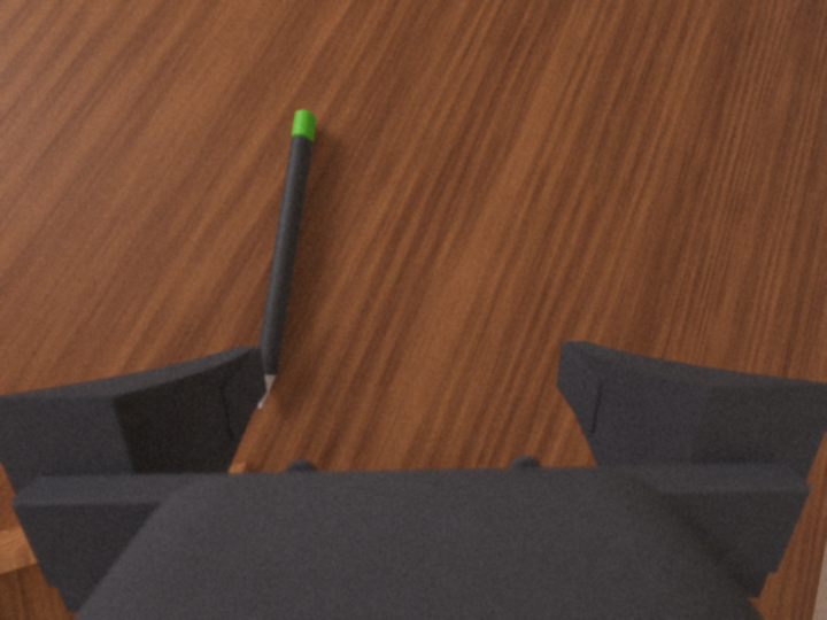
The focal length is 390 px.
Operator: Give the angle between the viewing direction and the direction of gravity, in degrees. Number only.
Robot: 18
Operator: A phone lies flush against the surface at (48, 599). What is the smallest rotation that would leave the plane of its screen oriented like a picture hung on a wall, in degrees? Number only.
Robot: 90
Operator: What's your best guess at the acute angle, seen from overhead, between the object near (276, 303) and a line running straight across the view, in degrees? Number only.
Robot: 83
